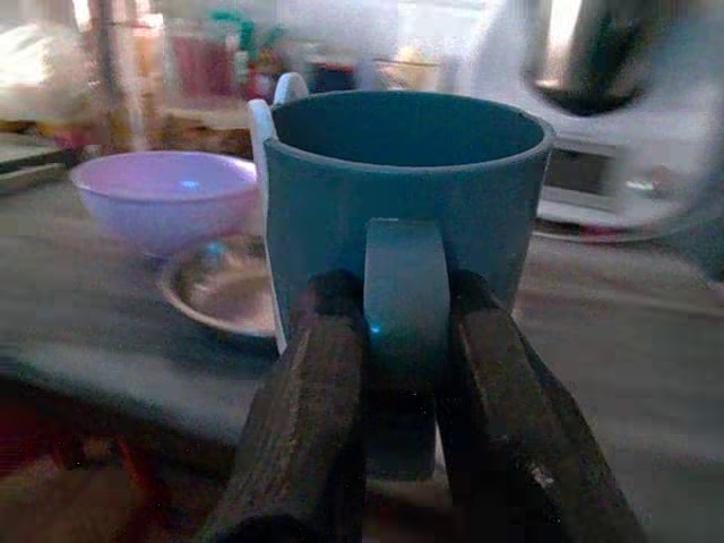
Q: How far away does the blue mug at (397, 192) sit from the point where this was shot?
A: 3.4in.
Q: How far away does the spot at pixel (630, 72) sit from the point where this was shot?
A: 18.7in.
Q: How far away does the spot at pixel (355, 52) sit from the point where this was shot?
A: 28.3in.
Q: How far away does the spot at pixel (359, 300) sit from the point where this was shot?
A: 3.2in.
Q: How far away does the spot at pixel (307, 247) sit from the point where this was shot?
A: 4.1in.
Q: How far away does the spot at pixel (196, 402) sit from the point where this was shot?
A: 8.5in.
